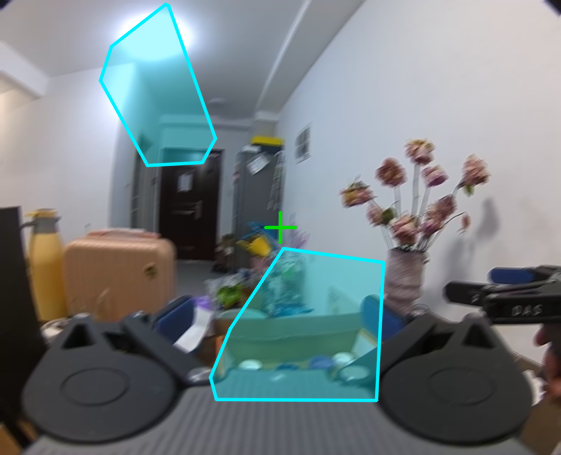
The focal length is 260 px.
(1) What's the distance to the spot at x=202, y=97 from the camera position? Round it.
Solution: Close to 350 centimetres.
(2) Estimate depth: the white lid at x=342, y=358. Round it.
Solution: Approximately 53 centimetres.
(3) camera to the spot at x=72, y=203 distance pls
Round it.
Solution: It's about 221 centimetres away.
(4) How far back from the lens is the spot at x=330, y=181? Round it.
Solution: Looks like 188 centimetres.
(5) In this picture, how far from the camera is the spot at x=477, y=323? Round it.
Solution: Around 7 centimetres.
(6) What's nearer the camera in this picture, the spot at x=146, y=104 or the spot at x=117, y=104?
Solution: It looks like the spot at x=117, y=104 is nearer.
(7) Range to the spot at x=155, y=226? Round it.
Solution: 449 centimetres from the camera.
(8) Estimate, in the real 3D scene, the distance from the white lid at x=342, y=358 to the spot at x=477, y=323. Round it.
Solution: That's roughly 52 centimetres.
